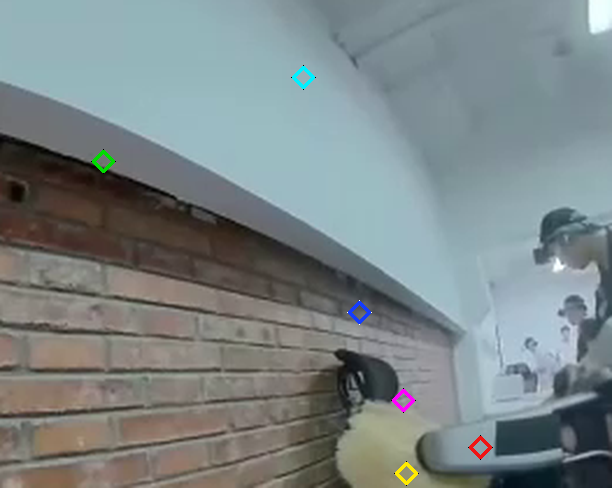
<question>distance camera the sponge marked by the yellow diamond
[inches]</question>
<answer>Around 7.0 inches.</answer>
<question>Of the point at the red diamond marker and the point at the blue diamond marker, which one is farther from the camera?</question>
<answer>The point at the blue diamond marker.</answer>
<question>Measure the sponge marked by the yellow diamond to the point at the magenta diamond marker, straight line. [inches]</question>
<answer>Around 56.8 inches.</answer>
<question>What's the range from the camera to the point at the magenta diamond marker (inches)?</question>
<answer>Around 57.4 inches.</answer>
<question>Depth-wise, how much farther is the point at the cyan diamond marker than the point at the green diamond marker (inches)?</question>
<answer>Around 28.4 inches.</answer>
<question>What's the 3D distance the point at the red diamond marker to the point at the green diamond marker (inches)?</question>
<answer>Around 23.1 inches.</answer>
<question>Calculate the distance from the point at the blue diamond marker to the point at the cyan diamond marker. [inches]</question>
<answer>Around 33.1 inches.</answer>
